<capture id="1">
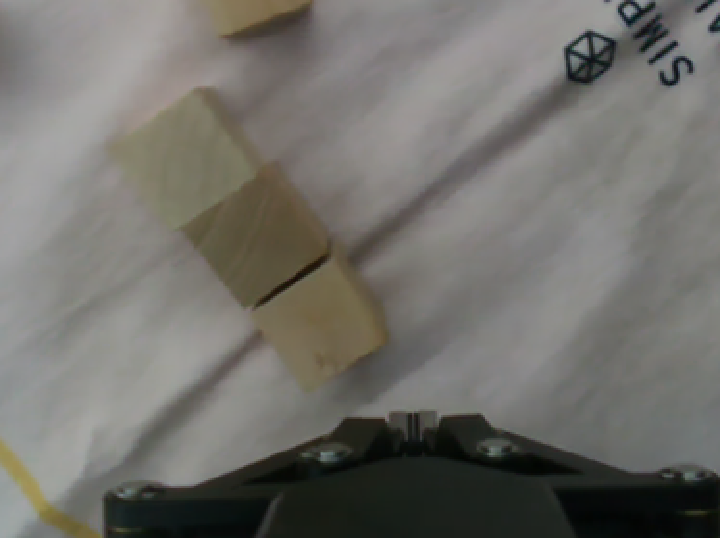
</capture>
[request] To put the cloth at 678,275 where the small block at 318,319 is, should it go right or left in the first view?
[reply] Left.
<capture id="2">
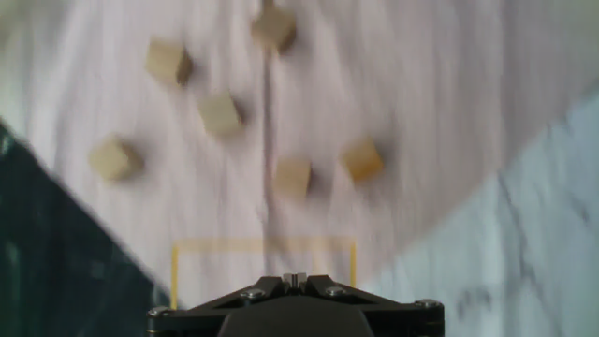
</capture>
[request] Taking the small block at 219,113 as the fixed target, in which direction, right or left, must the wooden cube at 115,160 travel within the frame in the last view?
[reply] Right.
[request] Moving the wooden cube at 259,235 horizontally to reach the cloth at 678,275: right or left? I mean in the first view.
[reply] Right.
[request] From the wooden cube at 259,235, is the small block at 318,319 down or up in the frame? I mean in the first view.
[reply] Down.
